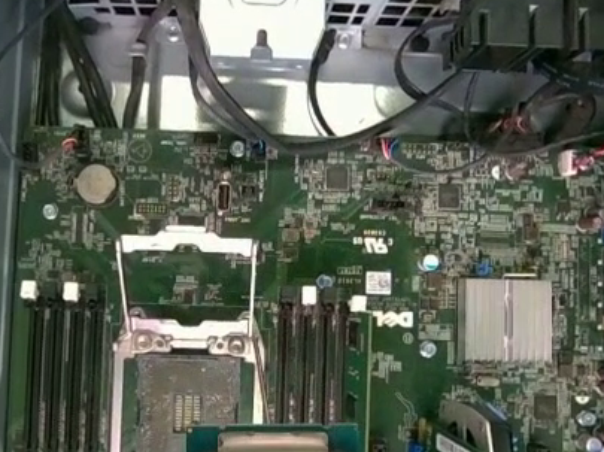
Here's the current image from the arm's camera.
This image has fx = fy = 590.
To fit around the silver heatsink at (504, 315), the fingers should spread 4.6 cm.
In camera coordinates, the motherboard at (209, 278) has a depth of 30.1 cm.
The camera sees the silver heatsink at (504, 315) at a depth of 29.2 cm.
